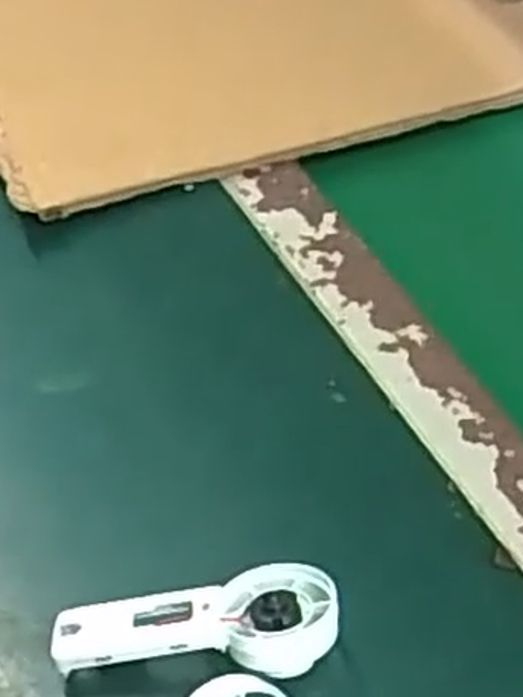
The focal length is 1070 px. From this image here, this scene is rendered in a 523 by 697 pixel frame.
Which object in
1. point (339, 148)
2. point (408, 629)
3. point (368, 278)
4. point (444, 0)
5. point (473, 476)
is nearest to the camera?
point (408, 629)

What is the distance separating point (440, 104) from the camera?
57.0 cm

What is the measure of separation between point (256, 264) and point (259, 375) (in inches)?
2.82

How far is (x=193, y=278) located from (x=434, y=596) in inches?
7.03

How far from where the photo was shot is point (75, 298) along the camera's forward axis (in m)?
0.461

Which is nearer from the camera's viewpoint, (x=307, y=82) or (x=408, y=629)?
(x=408, y=629)

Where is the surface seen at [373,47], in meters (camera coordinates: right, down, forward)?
(0.059, -0.158, 0.583)

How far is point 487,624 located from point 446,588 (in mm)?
19

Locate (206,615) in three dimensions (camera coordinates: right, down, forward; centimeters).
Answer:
(-1.8, 8.7, 34.2)

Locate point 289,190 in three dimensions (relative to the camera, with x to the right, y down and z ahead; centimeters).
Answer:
(1.4, -7.6, 52.7)

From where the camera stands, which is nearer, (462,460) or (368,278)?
(462,460)

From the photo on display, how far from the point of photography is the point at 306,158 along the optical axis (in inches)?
21.33

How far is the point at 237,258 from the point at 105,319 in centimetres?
7.2

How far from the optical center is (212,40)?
1.927 ft

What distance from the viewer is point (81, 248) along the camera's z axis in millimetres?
485

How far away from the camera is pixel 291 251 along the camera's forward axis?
0.498m

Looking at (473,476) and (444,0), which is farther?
(444,0)

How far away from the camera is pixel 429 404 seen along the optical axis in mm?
446

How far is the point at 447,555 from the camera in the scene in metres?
0.388

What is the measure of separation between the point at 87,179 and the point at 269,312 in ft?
0.356

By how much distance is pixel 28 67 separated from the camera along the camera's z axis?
0.562m

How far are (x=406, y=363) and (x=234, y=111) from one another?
16.4 cm

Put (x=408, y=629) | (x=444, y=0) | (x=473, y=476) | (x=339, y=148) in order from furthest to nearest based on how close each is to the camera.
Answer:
(x=444, y=0) → (x=339, y=148) → (x=473, y=476) → (x=408, y=629)
